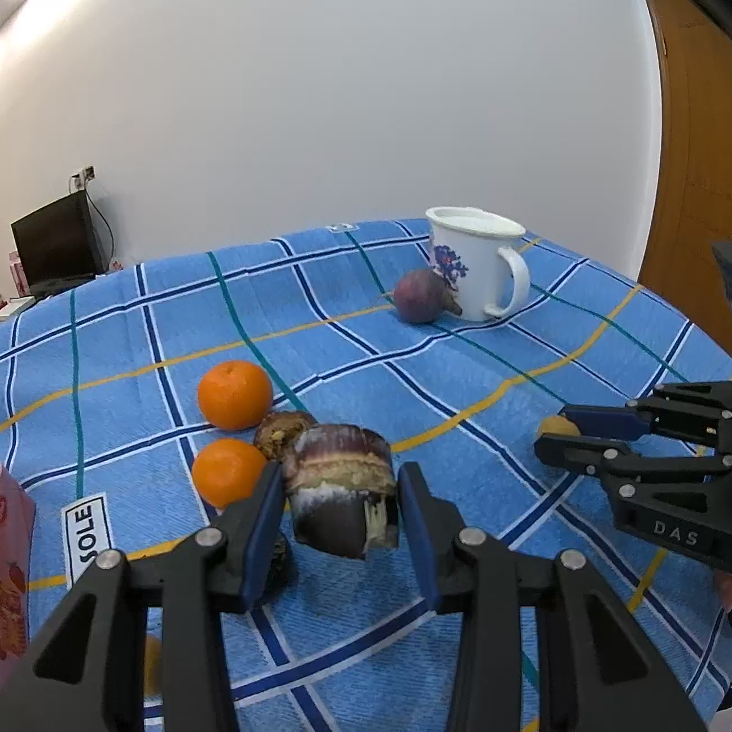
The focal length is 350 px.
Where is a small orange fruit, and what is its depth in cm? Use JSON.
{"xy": [233, 391], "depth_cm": 19.3}
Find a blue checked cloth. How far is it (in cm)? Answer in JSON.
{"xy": [349, 649], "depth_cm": 10.6}
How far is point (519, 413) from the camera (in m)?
0.205
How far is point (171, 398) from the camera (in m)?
0.224
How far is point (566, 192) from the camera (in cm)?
88.7
